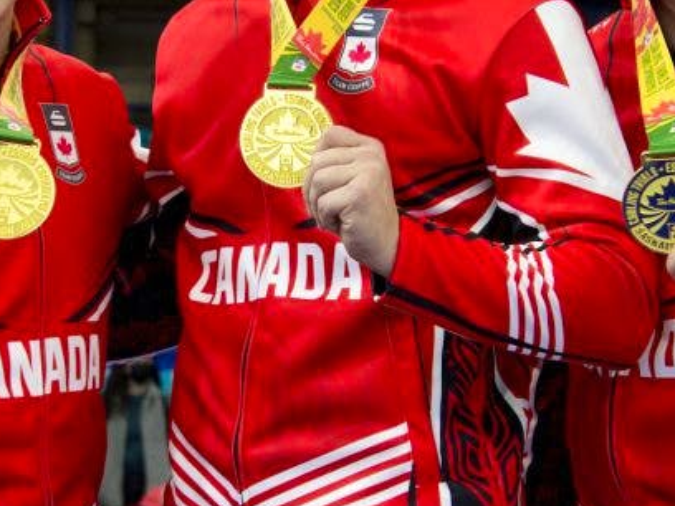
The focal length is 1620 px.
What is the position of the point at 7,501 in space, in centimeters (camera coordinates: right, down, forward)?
(-48, 36, 232)

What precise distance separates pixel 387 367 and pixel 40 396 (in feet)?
1.71

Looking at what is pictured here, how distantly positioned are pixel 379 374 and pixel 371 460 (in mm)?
120

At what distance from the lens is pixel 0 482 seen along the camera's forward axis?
2328 mm

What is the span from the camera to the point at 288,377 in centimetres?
229

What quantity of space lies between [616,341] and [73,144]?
910mm

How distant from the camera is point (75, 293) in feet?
8.10

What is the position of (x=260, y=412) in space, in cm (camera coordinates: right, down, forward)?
(-11, 23, 230)

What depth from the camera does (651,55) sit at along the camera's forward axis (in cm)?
246

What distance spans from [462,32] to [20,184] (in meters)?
0.68

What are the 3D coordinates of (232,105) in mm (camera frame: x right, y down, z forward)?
(-160, -225, 2462)

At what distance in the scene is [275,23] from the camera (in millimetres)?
2434

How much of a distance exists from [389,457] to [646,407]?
413mm

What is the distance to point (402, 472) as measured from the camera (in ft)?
7.37

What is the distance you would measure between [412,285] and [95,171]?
0.68 m

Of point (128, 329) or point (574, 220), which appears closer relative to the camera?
point (574, 220)

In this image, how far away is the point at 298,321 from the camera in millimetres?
2296

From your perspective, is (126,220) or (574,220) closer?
(574,220)

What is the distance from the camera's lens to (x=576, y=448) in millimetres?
2524

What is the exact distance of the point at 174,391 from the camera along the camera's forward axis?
8.16 feet
